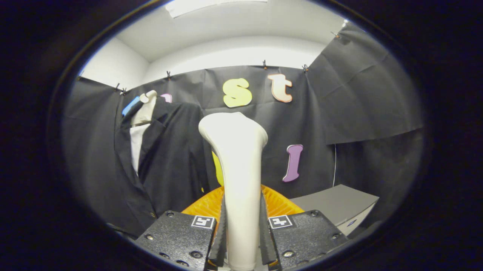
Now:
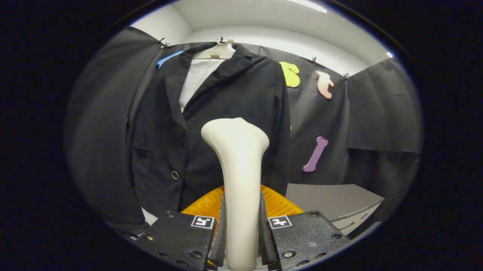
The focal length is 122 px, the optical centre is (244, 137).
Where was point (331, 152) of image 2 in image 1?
[311, 154]
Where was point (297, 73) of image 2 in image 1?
[247, 88]
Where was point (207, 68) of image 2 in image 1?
[140, 137]
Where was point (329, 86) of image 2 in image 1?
[287, 86]
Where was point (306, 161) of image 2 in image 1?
[283, 172]
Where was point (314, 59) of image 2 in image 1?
[264, 63]
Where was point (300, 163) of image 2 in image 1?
[276, 177]
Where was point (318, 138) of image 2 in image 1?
[289, 147]
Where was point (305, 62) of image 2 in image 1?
[255, 69]
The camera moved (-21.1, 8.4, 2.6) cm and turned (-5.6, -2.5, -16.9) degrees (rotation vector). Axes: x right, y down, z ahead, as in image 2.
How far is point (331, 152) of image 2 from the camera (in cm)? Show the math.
In image 1: (311, 154)
Lens distortion: too large to triangulate
Estimated depth ~ 77.4 cm
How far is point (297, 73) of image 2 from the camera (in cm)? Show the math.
In image 1: (247, 88)
Lens distortion: too large to triangulate
Estimated depth ~ 72.2 cm
